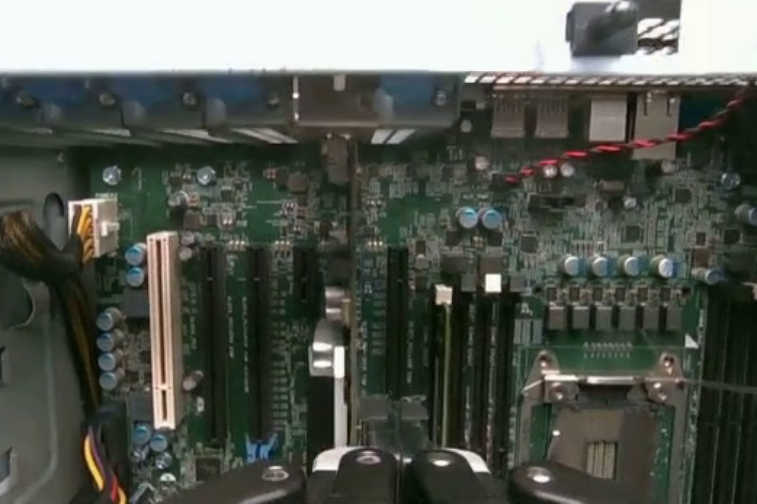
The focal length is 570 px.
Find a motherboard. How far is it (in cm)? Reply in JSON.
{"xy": [509, 295], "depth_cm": 23.9}
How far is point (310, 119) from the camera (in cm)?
14.0
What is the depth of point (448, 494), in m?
0.097
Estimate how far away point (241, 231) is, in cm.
25.3
